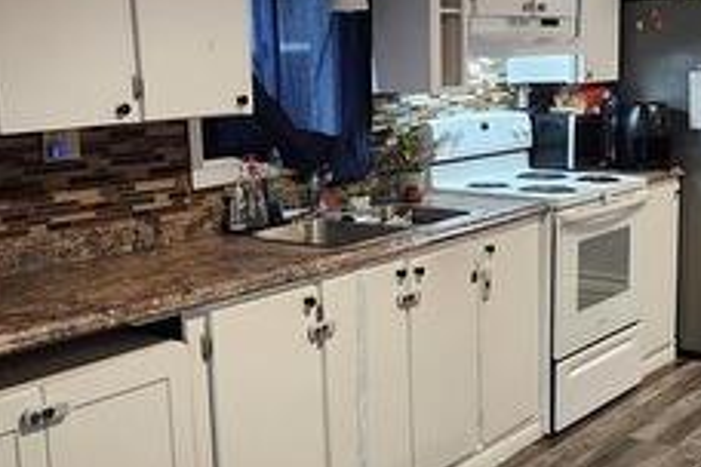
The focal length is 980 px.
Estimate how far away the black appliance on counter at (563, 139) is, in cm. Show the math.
Endpoints: (531, 139), (606, 139)
Physical size ≈ 34.9 cm
Size in the image = 606 - 531 = 75 px
Distance = focal length * physical size / size in the image = 980 * 34.9 / 75 = 456.0 cm
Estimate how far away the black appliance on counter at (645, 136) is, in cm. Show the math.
Endpoints: (645, 101), (645, 172)
Physical size ≈ 32.2 cm
Size in the image = 172 - 101 = 71 px
Distance = focal length * physical size / size in the image = 980 * 32.2 / 71 = 444.5 cm
